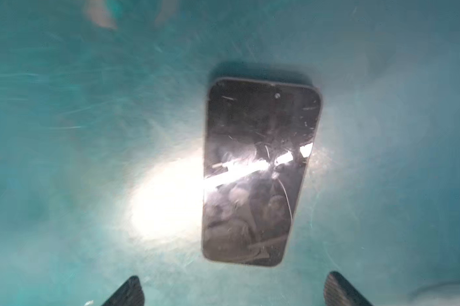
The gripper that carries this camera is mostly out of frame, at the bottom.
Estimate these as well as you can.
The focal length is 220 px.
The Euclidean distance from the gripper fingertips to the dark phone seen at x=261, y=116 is 99 millimeters.
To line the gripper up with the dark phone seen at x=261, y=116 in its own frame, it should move 21 millimeters right and 52 millimeters up.
